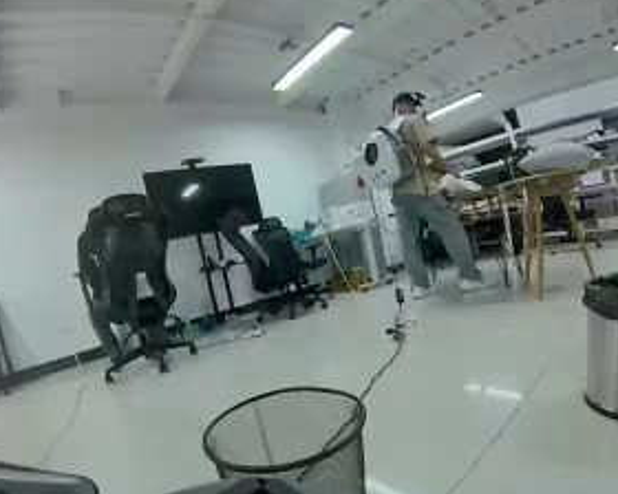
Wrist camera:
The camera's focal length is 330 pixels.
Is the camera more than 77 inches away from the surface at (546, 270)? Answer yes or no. Yes.
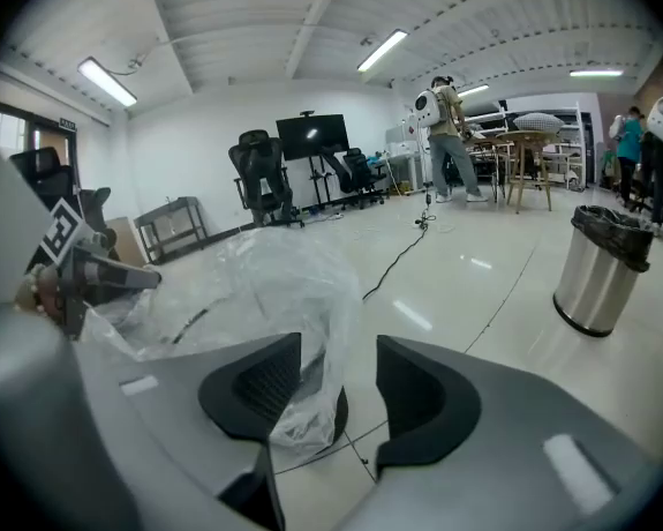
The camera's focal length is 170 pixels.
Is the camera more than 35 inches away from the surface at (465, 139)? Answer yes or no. Yes.
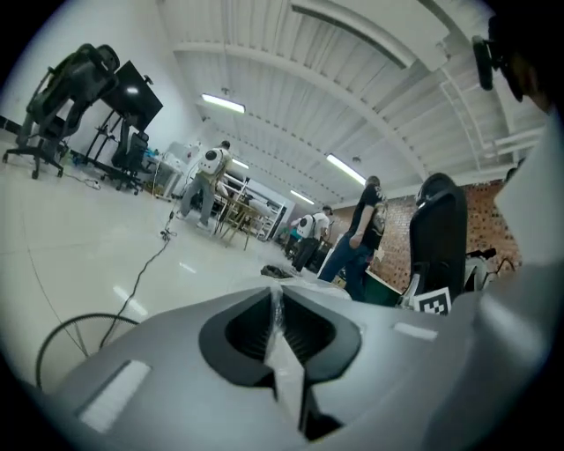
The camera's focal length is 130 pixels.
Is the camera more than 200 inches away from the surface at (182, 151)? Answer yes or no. No.
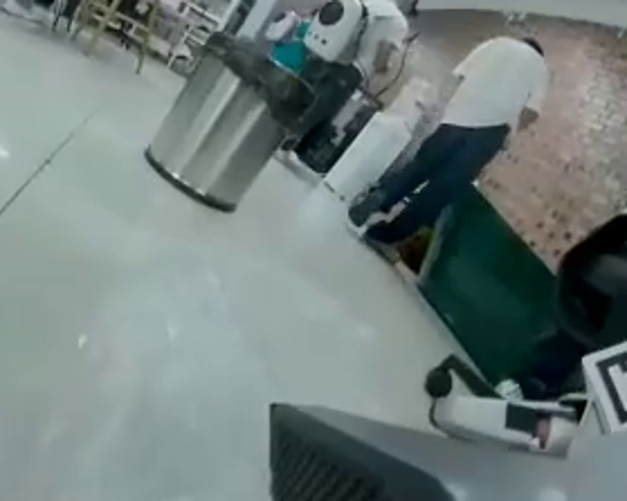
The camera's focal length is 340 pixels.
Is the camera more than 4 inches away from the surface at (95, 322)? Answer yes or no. Yes.
